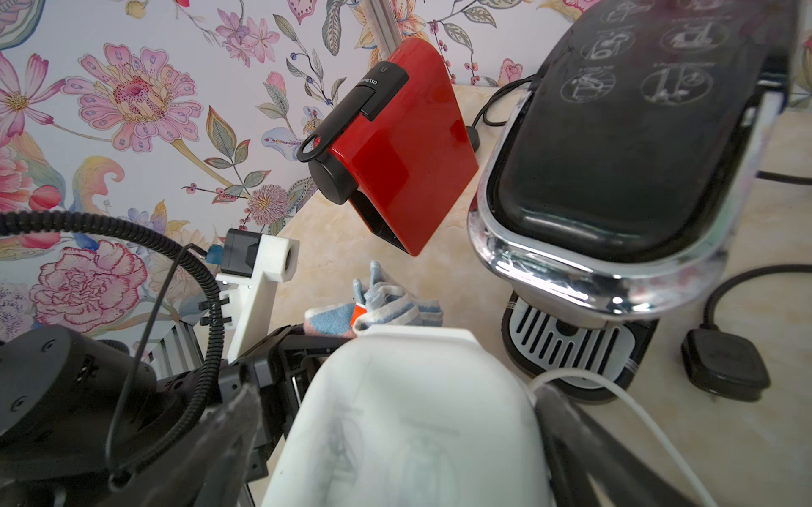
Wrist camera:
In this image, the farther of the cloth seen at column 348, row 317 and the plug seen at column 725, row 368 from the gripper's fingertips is the plug.
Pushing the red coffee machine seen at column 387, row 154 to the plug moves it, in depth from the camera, closer
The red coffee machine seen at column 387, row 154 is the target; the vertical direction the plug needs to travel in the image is up.
